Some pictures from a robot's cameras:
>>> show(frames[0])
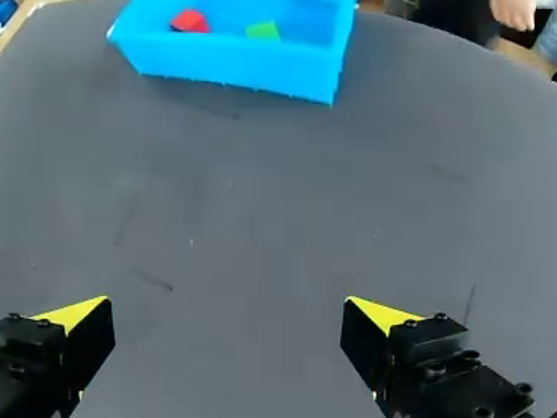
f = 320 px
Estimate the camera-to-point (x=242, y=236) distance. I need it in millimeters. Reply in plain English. From where the picture was taken, point (x=242, y=236) is about 247 millimetres away.
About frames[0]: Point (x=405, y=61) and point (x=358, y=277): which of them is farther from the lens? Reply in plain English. Between point (x=405, y=61) and point (x=358, y=277), the object deeper in the scene is point (x=405, y=61).
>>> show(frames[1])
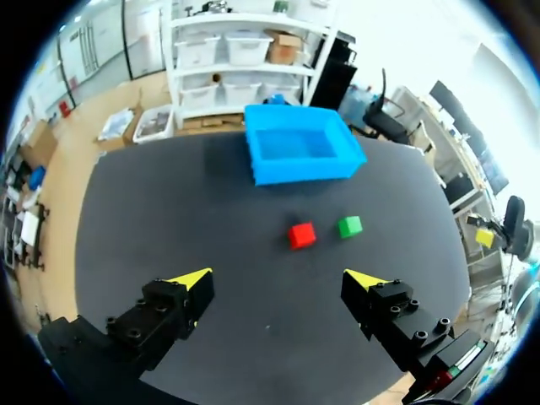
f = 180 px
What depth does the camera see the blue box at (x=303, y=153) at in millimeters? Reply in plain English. From where the picture was taken, the blue box at (x=303, y=153) is about 390 millimetres away.
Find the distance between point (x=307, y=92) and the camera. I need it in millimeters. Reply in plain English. The depth of point (x=307, y=92) is 1292 millimetres.
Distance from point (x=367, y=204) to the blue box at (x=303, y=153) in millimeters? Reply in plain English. The vector from the blue box at (x=303, y=153) to point (x=367, y=204) has a length of 187 millimetres.
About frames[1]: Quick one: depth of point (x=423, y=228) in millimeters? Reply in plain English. The estimated depth of point (x=423, y=228) from the camera is 382 millimetres.
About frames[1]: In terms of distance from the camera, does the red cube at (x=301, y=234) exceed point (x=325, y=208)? No
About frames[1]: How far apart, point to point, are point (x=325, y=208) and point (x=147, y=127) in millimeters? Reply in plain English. The direct distance between point (x=325, y=208) and point (x=147, y=127) works out to 1514 millimetres.
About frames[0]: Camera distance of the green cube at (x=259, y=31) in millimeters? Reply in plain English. The distance between the lens and the green cube at (x=259, y=31) is 272 millimetres.
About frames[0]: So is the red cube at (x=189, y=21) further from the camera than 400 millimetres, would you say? No
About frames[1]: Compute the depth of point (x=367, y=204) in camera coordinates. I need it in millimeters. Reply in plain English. The depth of point (x=367, y=204) is 367 millimetres.
